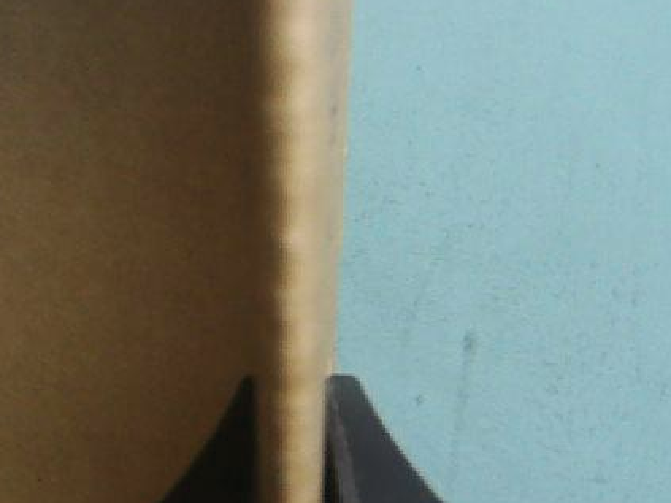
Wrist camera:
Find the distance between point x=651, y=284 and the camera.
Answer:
41.5 cm
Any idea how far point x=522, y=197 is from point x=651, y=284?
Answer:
7.9 cm
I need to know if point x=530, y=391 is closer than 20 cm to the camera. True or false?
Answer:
false
